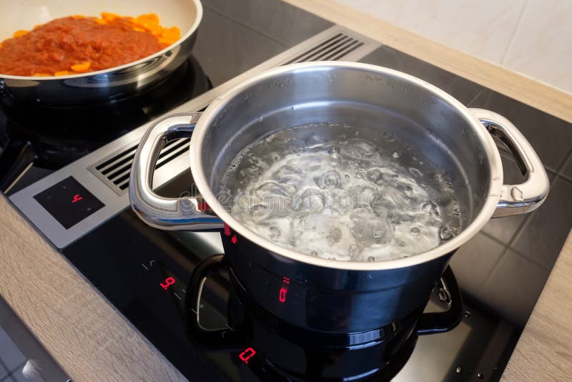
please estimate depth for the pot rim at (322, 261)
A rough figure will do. 39 centimeters
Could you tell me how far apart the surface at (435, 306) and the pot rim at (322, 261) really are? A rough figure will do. 16 centimeters
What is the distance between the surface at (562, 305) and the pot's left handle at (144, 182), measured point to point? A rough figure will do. 34 centimeters
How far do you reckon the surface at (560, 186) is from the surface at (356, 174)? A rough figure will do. 22 centimeters
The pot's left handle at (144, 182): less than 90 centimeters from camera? Yes
